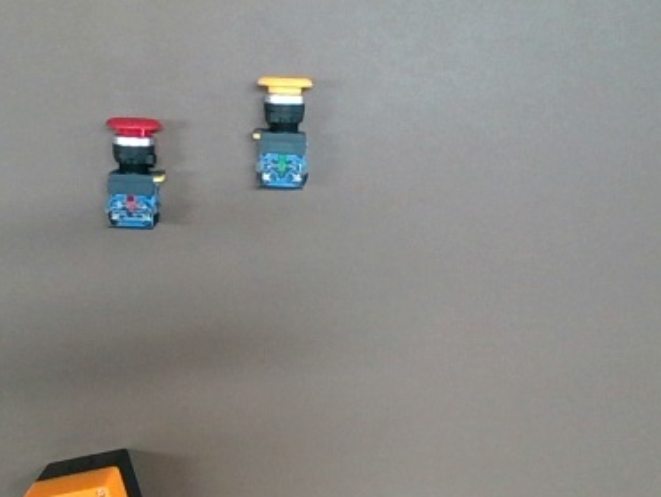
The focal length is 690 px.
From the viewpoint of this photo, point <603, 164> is 53.0 cm away.
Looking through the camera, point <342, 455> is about 56.8 cm away.
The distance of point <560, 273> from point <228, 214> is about 26.3 cm.
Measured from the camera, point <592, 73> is 51.7 cm away.
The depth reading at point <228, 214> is 52.7 cm.
